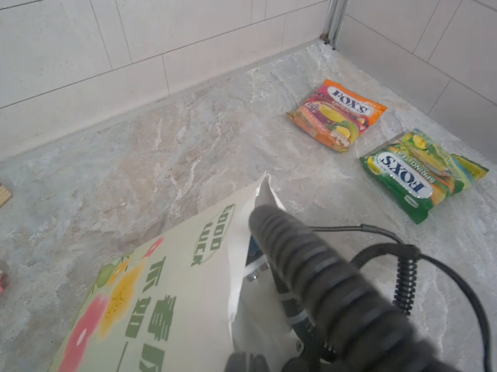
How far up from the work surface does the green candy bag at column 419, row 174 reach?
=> 0.035m
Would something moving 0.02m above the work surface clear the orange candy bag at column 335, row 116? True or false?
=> false
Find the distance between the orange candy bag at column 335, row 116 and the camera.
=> 0.547m
